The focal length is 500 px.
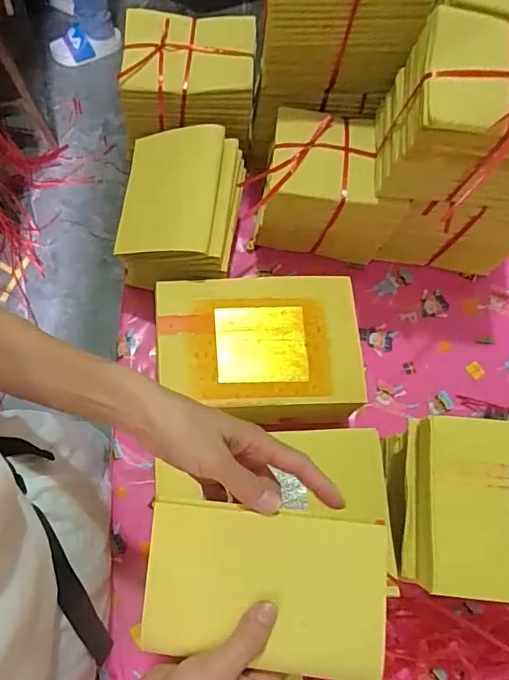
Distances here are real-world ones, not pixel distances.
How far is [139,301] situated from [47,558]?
1.227 ft

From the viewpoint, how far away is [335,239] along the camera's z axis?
26.85 inches

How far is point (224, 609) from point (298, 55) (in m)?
0.566

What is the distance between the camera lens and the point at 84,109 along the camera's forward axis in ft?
5.345

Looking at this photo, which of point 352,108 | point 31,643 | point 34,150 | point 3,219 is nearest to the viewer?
point 31,643

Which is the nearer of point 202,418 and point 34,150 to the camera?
point 202,418

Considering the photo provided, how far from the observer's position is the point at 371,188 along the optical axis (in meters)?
0.613

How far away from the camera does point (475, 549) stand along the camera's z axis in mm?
453

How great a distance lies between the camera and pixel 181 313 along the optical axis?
1.896 feet

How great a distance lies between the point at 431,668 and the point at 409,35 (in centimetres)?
68.1

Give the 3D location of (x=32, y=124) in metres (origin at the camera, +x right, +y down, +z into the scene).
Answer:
(-0.700, -0.651, 1.543)

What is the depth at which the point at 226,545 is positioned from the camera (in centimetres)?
33.0

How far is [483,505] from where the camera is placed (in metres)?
0.468

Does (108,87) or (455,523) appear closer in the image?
(455,523)

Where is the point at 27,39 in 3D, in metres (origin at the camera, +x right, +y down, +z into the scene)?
(-0.744, -0.946, 1.631)

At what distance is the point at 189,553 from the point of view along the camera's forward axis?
0.327 meters

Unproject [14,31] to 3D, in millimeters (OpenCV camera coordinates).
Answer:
(-780, -962, 1613)

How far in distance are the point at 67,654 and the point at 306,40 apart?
0.644 meters

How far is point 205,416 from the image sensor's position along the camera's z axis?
1.125 ft

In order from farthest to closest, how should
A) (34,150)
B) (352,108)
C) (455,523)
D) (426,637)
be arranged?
1. (34,150)
2. (352,108)
3. (426,637)
4. (455,523)

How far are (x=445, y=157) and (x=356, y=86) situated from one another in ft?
0.536

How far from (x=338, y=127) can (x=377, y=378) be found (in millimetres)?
306

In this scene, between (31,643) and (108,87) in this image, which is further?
(108,87)
